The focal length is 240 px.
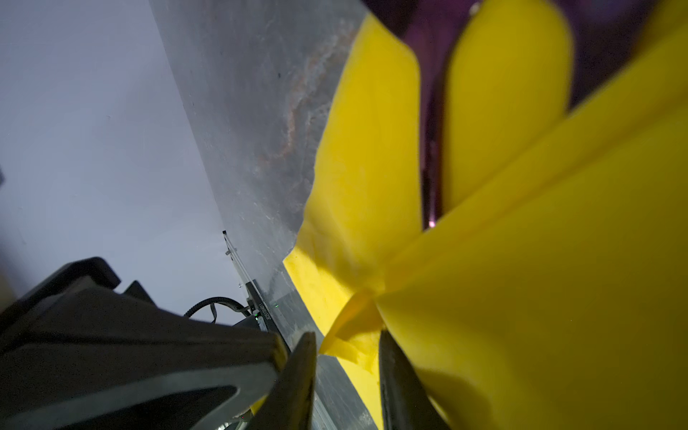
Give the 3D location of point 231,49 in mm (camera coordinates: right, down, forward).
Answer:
(-69, -88, 143)

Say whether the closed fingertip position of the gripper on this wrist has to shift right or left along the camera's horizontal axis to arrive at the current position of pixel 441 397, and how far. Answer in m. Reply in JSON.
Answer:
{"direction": "right", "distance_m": 0.027}

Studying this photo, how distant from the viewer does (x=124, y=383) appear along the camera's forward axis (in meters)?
0.07

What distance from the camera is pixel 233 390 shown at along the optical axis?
0.09 meters

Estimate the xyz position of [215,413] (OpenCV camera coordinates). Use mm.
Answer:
(-48, 70, 87)

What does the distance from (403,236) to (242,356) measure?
6.8 cm

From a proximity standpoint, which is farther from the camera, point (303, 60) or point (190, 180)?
point (190, 180)

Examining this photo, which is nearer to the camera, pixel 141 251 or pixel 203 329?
pixel 203 329

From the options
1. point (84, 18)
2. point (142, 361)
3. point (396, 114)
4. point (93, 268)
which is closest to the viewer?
point (396, 114)

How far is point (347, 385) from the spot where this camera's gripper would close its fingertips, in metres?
0.09

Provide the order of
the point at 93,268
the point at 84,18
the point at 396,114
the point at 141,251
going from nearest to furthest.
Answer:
1. the point at 396,114
2. the point at 93,268
3. the point at 84,18
4. the point at 141,251

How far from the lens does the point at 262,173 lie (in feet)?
0.56

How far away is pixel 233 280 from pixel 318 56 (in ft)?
2.38

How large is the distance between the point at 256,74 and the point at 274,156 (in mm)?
40

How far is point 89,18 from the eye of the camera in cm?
40.4

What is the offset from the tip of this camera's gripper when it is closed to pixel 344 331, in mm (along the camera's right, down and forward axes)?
(0, -5, 0)

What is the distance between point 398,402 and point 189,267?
69.3cm

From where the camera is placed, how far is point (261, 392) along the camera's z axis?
0.09 metres

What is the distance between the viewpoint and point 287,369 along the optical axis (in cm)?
7.1

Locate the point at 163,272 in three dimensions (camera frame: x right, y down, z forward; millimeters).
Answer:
(-442, 147, 579)

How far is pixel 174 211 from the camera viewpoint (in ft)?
1.81

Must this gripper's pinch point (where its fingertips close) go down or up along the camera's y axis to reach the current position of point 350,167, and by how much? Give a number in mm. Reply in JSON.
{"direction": "up", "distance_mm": 62}

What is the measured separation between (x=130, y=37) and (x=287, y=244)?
0.53 meters

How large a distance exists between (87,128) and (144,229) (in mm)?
205

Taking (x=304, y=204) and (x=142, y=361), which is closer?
(x=142, y=361)

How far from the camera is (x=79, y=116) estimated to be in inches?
17.02

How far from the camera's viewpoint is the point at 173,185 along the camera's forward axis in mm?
531
